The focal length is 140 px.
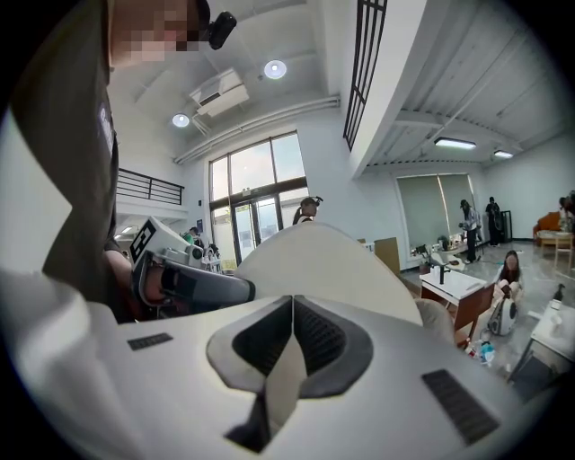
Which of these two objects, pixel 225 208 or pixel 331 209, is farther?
pixel 225 208

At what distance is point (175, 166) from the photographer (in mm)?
4163

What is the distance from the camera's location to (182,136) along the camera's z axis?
12.974ft

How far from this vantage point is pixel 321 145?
3.36m

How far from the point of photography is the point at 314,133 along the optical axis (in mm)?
3405

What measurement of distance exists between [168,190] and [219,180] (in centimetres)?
201.1

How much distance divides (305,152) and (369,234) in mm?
2779

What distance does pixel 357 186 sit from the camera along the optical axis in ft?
10.49

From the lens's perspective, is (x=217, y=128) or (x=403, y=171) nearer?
(x=403, y=171)

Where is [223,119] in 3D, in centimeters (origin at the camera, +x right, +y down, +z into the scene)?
(-239.6, -384.8, 372.9)

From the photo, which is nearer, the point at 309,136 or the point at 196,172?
the point at 309,136

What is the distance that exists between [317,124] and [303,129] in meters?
0.46

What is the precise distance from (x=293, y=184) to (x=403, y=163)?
324.9cm

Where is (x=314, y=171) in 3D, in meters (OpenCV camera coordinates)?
(0.629, -1.527, 3.400)

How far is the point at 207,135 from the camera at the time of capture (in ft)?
12.49

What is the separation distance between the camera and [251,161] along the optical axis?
13.680ft

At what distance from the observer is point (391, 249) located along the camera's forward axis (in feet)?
9.82

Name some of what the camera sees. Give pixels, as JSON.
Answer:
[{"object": "cushion", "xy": [328, 264]}]
